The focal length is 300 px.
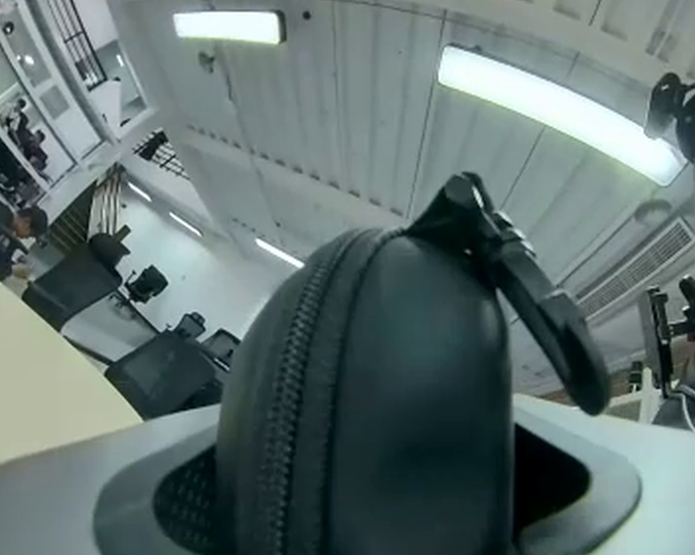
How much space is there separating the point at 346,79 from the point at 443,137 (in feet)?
2.69

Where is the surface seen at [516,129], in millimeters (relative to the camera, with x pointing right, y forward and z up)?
(1018, 1504, 893)

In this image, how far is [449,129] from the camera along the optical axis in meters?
1.78

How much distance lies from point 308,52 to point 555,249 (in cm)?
244.6

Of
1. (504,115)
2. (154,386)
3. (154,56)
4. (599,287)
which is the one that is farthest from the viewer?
(154,56)

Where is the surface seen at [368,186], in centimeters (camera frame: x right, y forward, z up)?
(19.0, 273.5, 86.4)

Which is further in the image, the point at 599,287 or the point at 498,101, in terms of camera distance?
the point at 599,287

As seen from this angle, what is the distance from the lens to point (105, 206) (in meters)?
5.99

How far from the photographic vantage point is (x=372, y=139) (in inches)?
87.81

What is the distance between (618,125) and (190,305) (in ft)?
22.06

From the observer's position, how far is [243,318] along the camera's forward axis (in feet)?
19.14

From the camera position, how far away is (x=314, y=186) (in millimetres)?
3125

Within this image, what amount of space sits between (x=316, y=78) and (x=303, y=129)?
2.038ft

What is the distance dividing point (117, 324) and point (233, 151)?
4542 mm

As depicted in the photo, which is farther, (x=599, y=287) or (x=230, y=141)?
(x=230, y=141)

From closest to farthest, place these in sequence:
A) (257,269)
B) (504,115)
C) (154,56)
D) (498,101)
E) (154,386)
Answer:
1. (498,101)
2. (154,386)
3. (504,115)
4. (154,56)
5. (257,269)

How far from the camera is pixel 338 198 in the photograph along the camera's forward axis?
3038 millimetres

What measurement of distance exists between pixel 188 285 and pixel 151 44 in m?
4.55

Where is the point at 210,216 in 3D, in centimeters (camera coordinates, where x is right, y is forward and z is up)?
(-265.7, 544.3, 114.3)

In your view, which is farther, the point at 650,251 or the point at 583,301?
the point at 583,301

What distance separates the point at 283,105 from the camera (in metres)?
2.46

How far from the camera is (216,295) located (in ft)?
19.57

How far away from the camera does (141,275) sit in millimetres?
5598
